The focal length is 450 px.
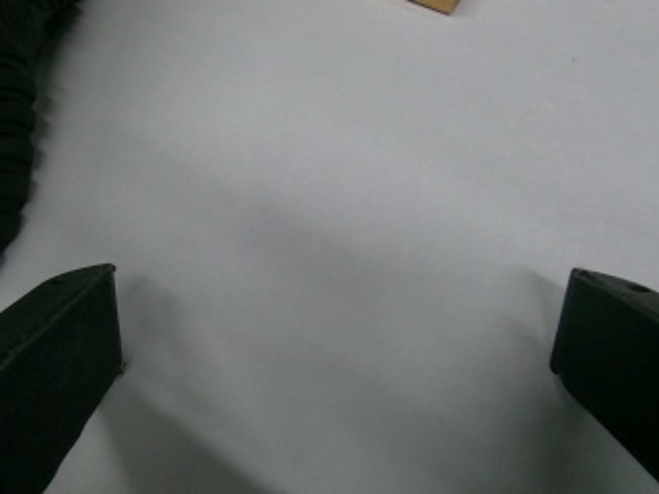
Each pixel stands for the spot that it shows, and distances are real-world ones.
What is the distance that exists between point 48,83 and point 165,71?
0.131 feet

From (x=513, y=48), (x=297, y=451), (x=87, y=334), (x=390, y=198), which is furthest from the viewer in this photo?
(x=513, y=48)

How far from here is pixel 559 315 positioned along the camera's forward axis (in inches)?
4.69

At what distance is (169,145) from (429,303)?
8.8 cm

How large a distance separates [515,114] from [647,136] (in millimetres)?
38

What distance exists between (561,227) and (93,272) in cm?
11.7

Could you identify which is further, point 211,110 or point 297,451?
point 211,110

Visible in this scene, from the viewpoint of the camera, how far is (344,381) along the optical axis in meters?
0.112

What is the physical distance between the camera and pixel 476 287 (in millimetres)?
121

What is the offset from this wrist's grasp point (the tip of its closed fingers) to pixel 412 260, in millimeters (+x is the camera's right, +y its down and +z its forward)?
(23, -3, 10)

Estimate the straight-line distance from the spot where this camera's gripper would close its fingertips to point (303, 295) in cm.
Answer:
1.0

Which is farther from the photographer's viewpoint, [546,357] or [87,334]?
[546,357]

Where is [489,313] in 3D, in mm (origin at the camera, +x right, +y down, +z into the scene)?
(40, 17, 118)

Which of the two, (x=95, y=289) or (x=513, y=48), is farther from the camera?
(x=513, y=48)

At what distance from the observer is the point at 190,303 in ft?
0.385

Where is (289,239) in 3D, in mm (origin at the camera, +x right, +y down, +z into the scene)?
(-11, -2, 124)

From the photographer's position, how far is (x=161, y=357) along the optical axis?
111mm

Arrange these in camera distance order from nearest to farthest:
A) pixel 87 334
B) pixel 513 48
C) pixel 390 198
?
1. pixel 87 334
2. pixel 390 198
3. pixel 513 48

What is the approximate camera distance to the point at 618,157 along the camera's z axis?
135mm

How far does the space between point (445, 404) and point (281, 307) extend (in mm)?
47

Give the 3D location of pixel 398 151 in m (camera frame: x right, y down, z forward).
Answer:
(0.020, -0.028, 0.133)

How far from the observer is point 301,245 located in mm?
123

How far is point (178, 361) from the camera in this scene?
0.113 m

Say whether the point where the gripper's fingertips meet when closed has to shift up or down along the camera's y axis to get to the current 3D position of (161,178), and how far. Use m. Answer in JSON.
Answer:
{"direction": "up", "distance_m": 0.027}

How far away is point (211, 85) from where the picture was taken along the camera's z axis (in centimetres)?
13.9

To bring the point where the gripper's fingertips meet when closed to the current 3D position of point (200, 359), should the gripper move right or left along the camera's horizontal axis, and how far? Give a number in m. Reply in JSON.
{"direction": "left", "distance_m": 0.032}

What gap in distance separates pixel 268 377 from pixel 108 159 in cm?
8.1
